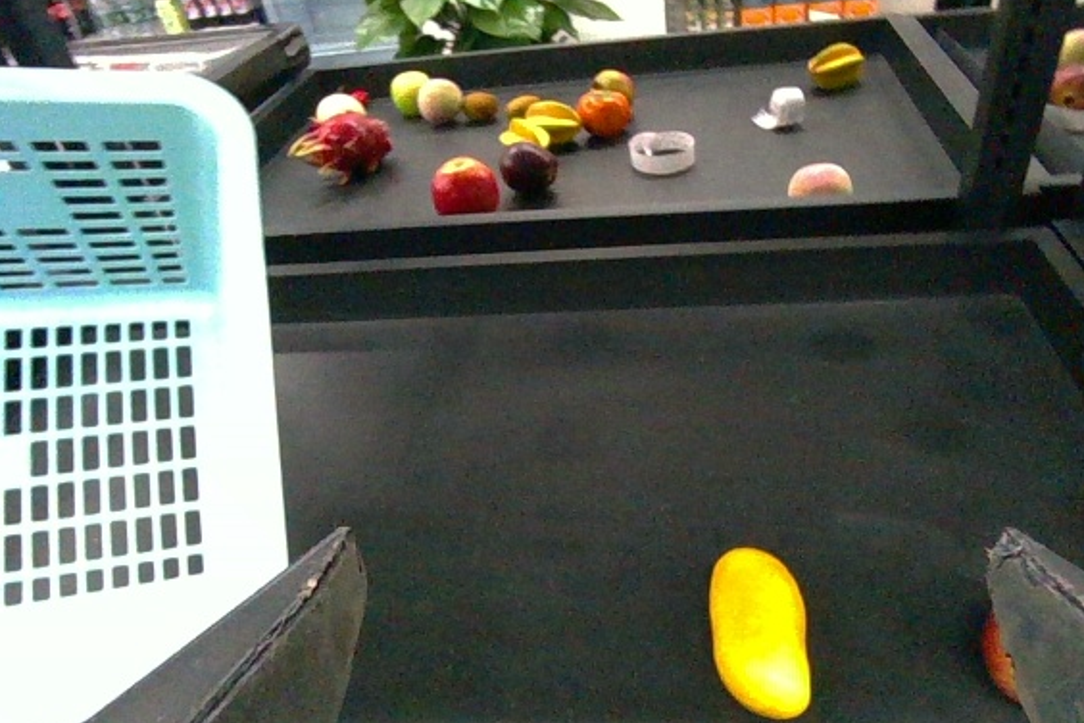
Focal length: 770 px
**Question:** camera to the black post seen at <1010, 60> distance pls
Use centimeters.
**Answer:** Roughly 70.7cm.

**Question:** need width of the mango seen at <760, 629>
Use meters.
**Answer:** Roughly 0.062m.

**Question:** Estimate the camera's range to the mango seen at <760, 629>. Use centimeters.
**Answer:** Roughly 49.5cm.

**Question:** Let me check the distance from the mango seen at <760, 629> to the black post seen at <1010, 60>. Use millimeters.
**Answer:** Roughly 577mm.

